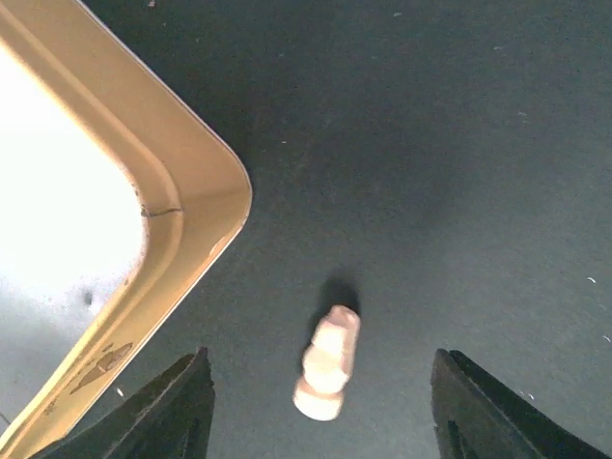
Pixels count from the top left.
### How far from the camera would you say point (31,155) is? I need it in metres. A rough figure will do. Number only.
0.17

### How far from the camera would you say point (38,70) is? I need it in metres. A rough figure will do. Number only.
0.09

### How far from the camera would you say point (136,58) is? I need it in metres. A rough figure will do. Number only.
0.15

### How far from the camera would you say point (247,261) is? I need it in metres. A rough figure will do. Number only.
0.15

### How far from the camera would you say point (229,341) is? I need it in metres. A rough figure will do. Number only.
0.16

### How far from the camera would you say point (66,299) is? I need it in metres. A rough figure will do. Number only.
0.18

